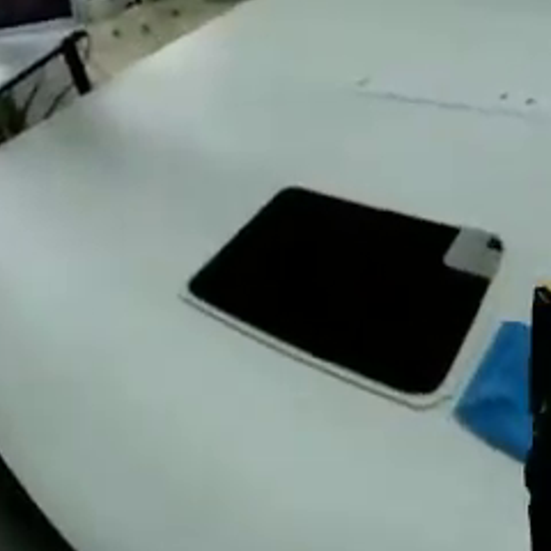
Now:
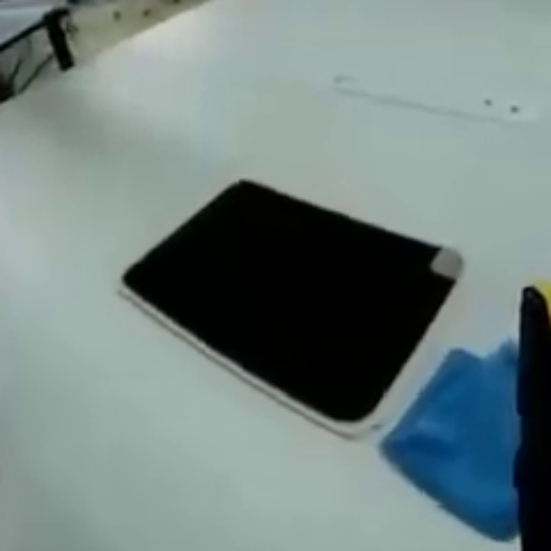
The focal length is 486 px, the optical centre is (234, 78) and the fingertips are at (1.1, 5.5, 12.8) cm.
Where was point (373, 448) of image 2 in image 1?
[446, 415]
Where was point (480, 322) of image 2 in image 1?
[523, 298]
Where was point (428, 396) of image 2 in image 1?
[489, 362]
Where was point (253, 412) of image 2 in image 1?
[326, 394]
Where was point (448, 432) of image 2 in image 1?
[511, 392]
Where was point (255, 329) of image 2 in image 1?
[323, 322]
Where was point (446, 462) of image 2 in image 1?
[513, 419]
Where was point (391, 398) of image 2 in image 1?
[456, 370]
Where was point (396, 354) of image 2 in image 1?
[456, 332]
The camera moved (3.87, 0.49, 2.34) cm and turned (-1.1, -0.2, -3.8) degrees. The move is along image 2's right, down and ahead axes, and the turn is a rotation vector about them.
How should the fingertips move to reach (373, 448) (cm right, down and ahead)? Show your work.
Same point in image 1: (446, 415)
Lens distortion: too large to triangulate
Depth by eye ≈ 20.5 cm
Right of the camera ≈ 7.8 cm
Down from the camera ≈ 20.8 cm
From the fingertips = (right, down, depth) - fingertips = (7.8, 20.8, 20.5) - (1.1, 5.5, 12.8) = (6.7, 15.3, 7.7) cm
Between the fingers? no
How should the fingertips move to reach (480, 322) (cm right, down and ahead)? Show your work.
Same point in image 1: (523, 298)
Lens distortion: too large to triangulate
Depth by eye ≈ 26.3 cm
Right of the camera ≈ 16.4 cm
Down from the camera ≈ 16.3 cm
From the fingertips = (right, down, depth) - fingertips = (16.4, 16.3, 26.3) - (1.1, 5.5, 12.8) = (15.3, 10.8, 13.5) cm
Between the fingers? no
